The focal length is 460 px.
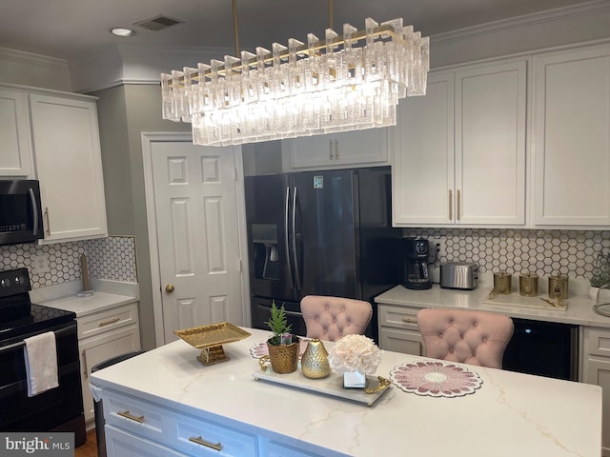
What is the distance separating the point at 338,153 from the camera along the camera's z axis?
11.1 ft

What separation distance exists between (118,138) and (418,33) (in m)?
2.45

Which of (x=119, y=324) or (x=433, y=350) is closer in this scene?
(x=433, y=350)

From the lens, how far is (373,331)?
10.2ft

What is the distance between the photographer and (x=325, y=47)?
5.09 feet

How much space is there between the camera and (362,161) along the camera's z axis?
3291mm

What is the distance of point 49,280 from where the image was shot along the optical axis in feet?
11.4

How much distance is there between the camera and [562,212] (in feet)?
8.80

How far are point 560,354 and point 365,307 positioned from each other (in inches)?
43.9

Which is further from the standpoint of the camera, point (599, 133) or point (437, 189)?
point (437, 189)

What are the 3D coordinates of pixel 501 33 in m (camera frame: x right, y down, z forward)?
(1.21, -1.20, 2.84)

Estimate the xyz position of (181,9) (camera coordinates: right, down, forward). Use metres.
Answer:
(-0.67, -1.20, 2.52)

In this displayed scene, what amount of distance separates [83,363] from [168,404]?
1681 mm

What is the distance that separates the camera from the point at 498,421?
1477 mm

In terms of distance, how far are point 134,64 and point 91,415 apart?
245cm

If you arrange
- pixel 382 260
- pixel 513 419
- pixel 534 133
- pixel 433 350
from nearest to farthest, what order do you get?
pixel 513 419 < pixel 433 350 < pixel 534 133 < pixel 382 260

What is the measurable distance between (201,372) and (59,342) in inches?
54.8

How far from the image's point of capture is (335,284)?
306cm

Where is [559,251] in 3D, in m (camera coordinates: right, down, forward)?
(1.65, 0.15, 3.00)

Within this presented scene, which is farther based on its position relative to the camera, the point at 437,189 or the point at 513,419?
the point at 437,189

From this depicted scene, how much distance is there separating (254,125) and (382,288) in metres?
1.73

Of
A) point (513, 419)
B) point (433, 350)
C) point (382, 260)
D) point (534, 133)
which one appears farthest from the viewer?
point (382, 260)

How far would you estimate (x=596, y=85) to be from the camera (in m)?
2.53
